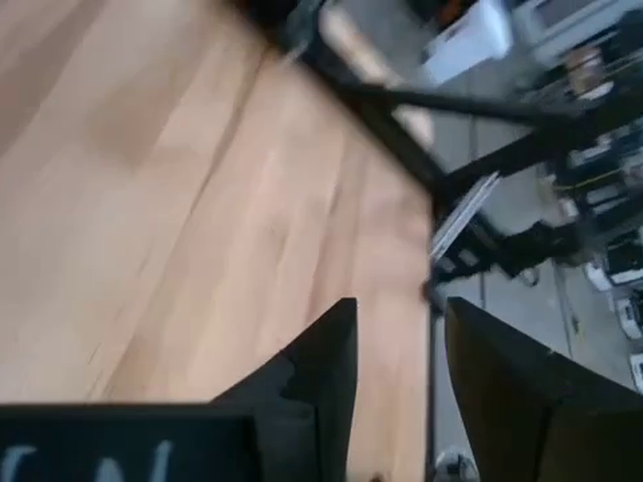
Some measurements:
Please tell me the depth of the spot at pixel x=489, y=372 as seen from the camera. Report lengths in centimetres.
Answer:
7.3cm.
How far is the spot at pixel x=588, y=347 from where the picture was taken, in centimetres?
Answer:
369.2cm.
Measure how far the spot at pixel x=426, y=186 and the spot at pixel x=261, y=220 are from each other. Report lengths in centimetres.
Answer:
34.9cm.
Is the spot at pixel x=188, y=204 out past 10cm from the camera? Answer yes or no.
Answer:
Yes.
